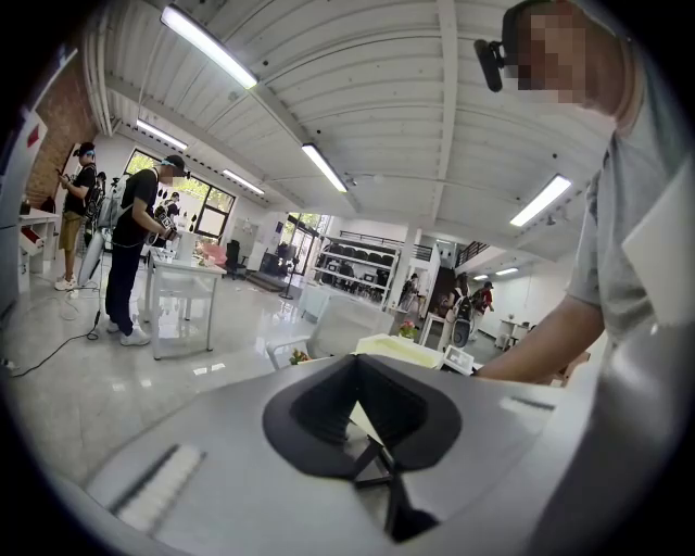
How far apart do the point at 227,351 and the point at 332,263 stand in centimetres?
294.5

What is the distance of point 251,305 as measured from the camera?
2.86 metres

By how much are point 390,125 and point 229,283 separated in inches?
182.15

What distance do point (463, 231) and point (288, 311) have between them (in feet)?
13.95

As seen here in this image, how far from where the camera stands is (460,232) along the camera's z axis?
3259 millimetres

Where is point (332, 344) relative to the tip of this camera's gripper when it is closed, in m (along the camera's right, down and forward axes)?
(-0.127, 0.392, 0.887)

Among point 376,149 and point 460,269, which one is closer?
point 376,149

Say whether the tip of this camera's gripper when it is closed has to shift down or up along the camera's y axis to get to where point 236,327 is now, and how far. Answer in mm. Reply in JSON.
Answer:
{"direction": "down", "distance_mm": 653}

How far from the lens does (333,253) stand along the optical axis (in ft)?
12.61

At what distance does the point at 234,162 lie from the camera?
2.60 m

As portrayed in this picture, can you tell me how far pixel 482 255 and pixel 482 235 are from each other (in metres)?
1.35

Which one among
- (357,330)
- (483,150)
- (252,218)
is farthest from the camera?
(252,218)

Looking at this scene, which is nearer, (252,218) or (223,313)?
(223,313)

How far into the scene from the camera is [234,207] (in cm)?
404.0

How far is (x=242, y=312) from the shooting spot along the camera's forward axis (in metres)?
2.43

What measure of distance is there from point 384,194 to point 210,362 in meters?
3.83

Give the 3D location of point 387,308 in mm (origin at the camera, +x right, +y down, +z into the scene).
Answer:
(786, 743, 3527)

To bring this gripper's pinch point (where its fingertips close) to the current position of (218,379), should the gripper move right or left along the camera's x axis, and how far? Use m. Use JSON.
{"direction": "left", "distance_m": 1.057}

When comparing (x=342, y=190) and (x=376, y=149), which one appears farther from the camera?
(x=342, y=190)

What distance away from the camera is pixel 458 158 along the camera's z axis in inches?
64.79

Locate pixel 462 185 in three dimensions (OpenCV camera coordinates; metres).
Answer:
(1.584, -1.298, 1.910)

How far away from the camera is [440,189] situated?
221.0cm

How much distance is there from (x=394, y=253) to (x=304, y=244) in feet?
9.07

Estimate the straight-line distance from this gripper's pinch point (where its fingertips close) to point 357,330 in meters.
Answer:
0.93

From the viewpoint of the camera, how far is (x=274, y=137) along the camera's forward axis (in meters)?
2.08

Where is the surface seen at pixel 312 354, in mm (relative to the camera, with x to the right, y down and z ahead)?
(-267, 540, 1034)

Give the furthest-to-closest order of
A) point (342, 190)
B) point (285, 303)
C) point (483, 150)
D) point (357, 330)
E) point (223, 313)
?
point (285, 303), point (342, 190), point (223, 313), point (483, 150), point (357, 330)
